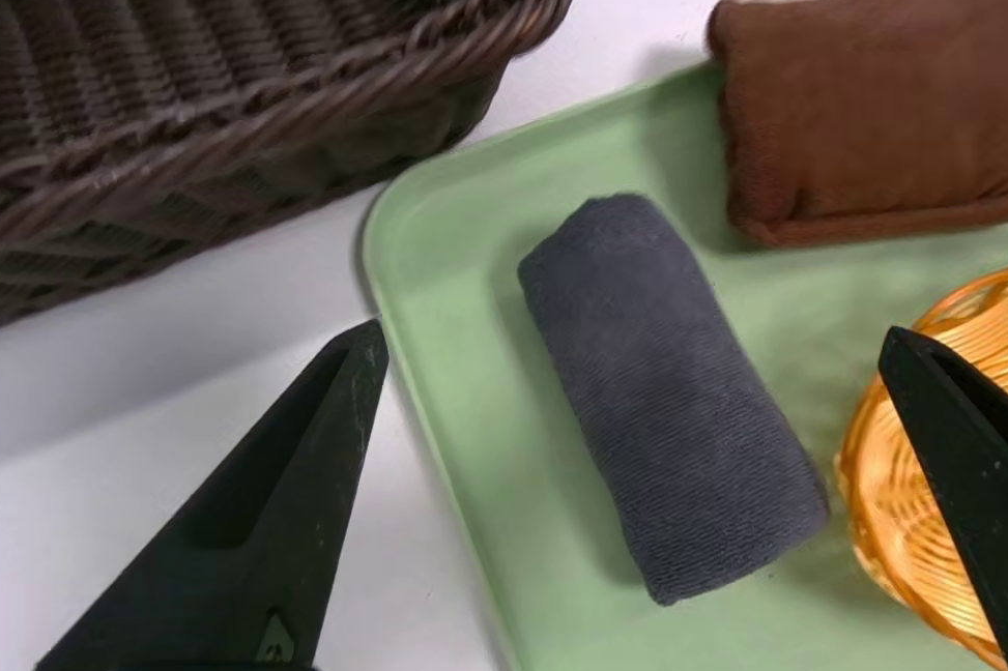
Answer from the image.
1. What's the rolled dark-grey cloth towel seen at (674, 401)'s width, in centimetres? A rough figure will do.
5
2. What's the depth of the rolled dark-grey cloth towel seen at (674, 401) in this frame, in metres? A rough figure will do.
0.19
